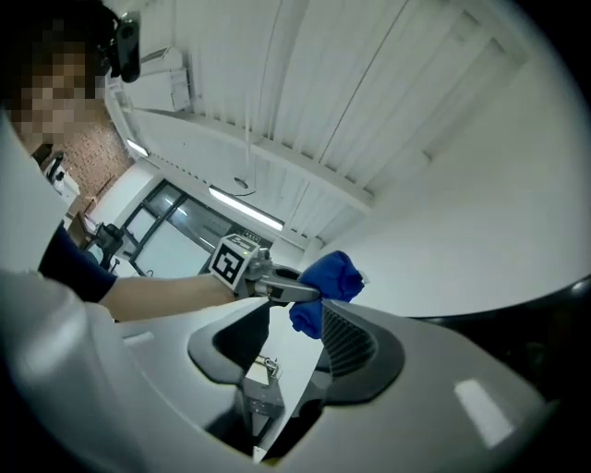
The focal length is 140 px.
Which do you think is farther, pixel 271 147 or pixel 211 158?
pixel 211 158

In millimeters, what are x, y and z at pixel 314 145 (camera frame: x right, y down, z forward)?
(171, -815, 1185)

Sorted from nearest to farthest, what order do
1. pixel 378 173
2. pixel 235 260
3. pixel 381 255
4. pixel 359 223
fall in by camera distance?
1. pixel 235 260
2. pixel 381 255
3. pixel 378 173
4. pixel 359 223

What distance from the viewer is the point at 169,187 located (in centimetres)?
285.4

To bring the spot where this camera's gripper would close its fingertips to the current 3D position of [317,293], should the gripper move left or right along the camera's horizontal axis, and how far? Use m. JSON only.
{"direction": "right", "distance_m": 0.038}

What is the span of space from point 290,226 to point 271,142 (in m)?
1.564

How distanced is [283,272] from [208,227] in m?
3.091

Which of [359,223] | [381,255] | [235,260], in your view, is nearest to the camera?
[235,260]

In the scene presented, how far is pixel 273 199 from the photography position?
2125mm

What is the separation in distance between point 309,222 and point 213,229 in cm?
205.4

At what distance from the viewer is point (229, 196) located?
1716mm

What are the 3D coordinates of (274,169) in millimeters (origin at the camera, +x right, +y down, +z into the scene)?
(-264, -775, 1631)

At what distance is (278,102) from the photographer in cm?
95.0

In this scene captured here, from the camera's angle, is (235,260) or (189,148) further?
(189,148)

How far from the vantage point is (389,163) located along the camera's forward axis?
3.285 ft

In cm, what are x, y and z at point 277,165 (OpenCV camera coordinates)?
(-22.2, -79.2, 156.6)

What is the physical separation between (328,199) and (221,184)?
6.659ft

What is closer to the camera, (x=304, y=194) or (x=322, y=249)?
(x=304, y=194)

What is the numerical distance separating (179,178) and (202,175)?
0.823 metres

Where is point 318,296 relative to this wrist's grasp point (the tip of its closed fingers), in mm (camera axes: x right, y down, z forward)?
(40, 43, 92)

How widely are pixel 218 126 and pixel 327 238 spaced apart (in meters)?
2.234

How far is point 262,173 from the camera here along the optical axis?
1759 mm

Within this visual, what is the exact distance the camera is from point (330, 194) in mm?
1576

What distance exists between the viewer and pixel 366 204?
1.246 metres

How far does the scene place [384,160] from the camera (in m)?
1.002

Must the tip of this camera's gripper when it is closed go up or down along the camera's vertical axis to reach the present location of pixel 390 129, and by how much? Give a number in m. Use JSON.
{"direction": "up", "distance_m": 0.822}

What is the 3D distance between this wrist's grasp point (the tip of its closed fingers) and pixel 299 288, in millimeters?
98
